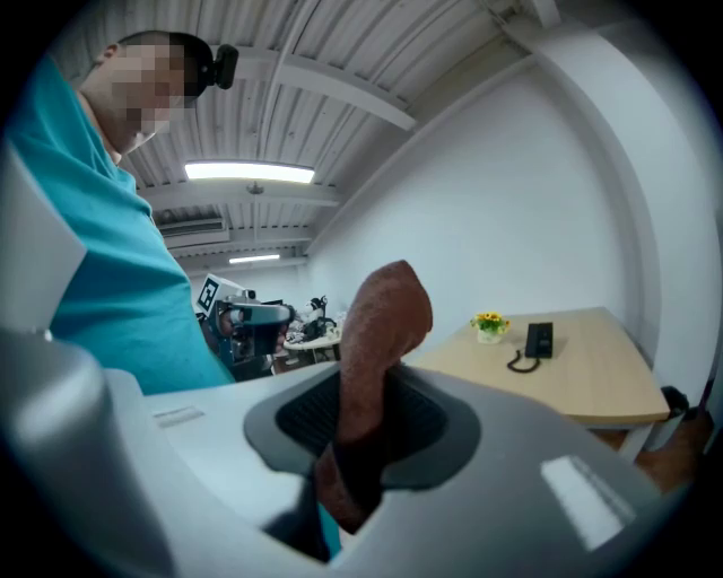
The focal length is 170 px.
Compare the depth of the point at (x=216, y=299) and the brown cloth @ (x=380, y=340). Which is farther?
1) the point at (x=216, y=299)
2) the brown cloth @ (x=380, y=340)

1)

Compare the depth of the point at (x=328, y=210) and the point at (x=372, y=367). Which is farther?
1) the point at (x=372, y=367)
2) the point at (x=328, y=210)

2)

Compare the depth of the point at (x=465, y=190) and the point at (x=281, y=229). Which is farther?
1) the point at (x=465, y=190)
2) the point at (x=281, y=229)

2)

Compare the depth of the point at (x=444, y=329) and the point at (x=272, y=282). Which is farther?
1) the point at (x=272, y=282)
2) the point at (x=444, y=329)

1)

Between the point at (x=465, y=190) and the brown cloth @ (x=380, y=340), what's the distance?
1) 2.34 m
2) 1.07 m
3) 0.72 m
4) 1.58 m

4)

